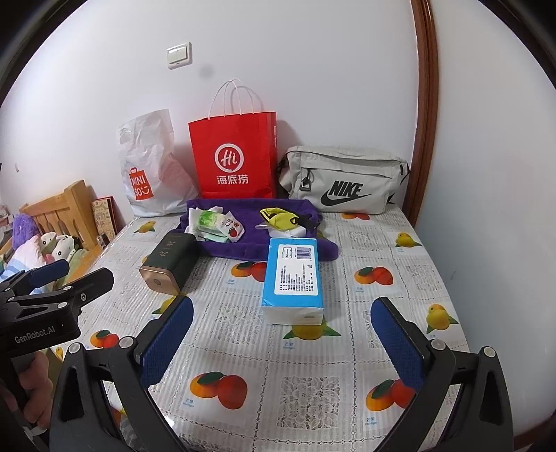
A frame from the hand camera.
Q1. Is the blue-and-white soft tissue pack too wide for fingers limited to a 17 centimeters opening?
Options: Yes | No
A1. No

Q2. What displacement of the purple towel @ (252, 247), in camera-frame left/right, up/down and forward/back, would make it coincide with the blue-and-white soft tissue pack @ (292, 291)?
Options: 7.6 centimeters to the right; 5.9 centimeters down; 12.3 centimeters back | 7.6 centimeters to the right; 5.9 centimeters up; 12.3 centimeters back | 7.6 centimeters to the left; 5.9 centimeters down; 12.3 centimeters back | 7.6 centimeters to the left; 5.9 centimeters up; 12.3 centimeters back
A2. 7.6 centimeters to the right; 5.9 centimeters down; 12.3 centimeters back

